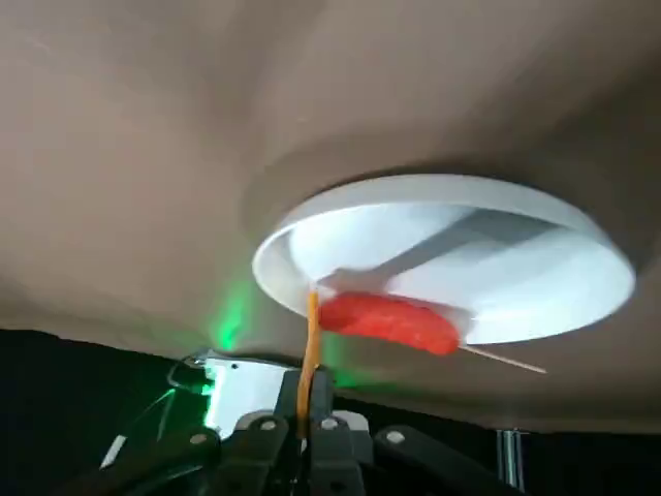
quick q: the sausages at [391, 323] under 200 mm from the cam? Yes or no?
No.
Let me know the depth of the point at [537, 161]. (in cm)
13.8
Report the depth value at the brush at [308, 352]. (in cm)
16.5
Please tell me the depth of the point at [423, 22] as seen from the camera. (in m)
0.100
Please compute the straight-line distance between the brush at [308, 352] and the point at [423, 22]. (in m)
0.123
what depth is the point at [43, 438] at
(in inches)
21.5
